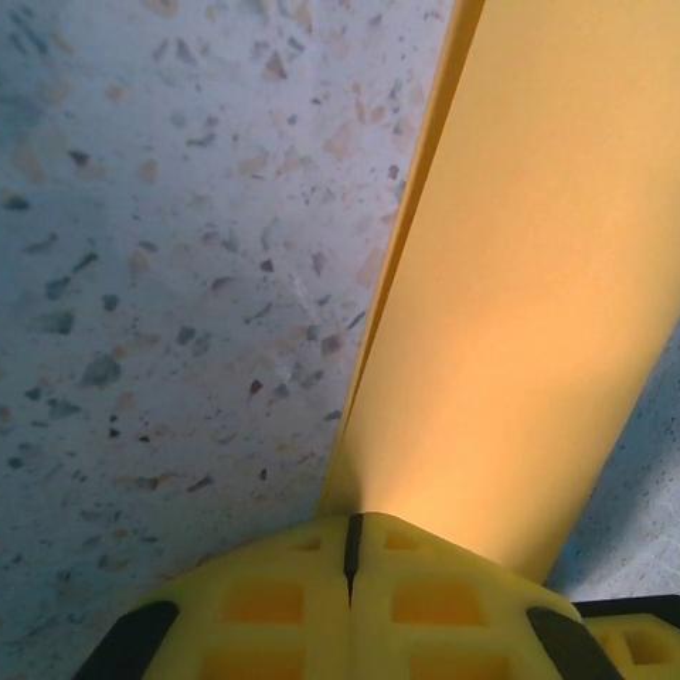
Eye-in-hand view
Lining up the fingers on the orange paper sheet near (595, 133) means moving them 4 cm to the right and 6 cm up.
The approach-axis offset between the TCP and the orange paper sheet is 3 cm.
